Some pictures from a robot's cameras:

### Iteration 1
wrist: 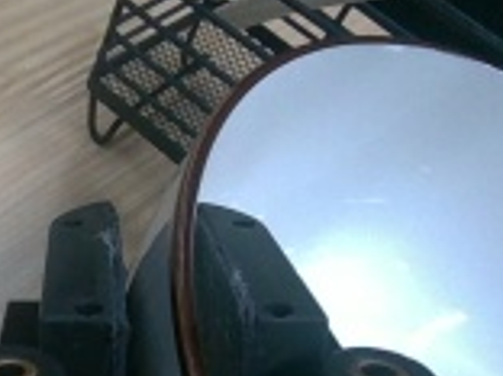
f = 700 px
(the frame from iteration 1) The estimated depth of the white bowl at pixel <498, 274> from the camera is 20.1 cm.
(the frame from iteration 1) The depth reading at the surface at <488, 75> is 19.0 cm.

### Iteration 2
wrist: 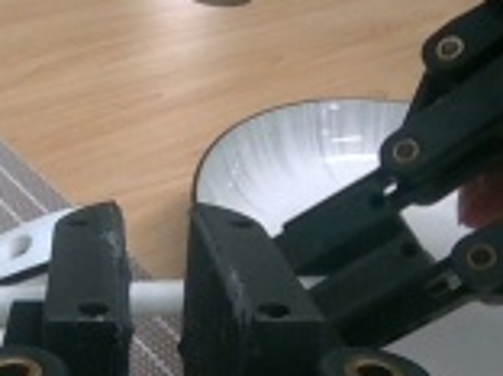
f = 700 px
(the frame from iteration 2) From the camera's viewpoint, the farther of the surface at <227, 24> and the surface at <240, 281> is the surface at <227, 24>.
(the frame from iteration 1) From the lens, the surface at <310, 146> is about 17.9 cm away.
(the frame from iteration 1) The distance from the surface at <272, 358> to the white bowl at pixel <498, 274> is 13.7 cm.
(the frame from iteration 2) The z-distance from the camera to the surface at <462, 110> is 14.7 cm.
